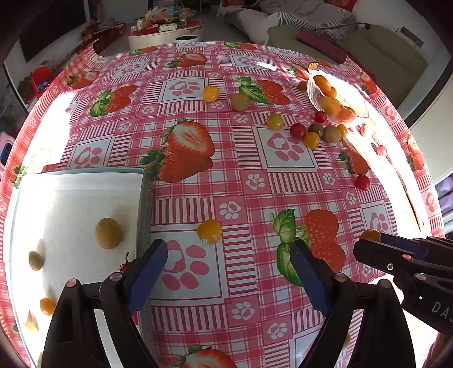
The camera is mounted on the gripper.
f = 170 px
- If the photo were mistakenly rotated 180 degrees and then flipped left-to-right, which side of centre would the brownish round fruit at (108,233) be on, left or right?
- Left.
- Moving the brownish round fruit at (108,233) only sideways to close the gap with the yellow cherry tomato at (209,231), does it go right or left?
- Right.
